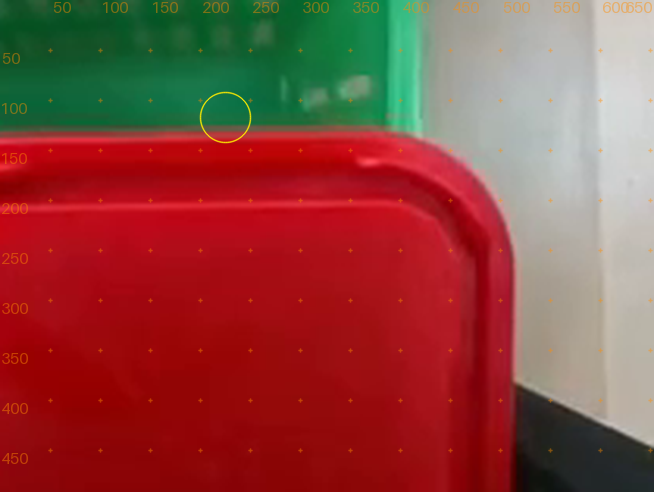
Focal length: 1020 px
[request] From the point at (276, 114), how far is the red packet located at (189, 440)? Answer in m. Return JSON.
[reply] {"answer_m": 0.129}
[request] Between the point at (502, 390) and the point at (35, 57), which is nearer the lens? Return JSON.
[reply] {"answer": "point at (502, 390)"}
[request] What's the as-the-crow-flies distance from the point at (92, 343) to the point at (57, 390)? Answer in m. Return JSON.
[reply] {"answer_m": 0.004}
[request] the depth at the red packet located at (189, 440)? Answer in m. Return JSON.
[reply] {"answer_m": 0.072}
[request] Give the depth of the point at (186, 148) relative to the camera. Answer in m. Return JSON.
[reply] {"answer_m": 0.075}
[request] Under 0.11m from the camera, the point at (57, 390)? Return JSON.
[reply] {"answer": true}
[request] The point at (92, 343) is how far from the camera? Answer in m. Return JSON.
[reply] {"answer_m": 0.072}
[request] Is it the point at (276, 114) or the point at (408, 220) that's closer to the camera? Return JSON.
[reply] {"answer": "point at (408, 220)"}
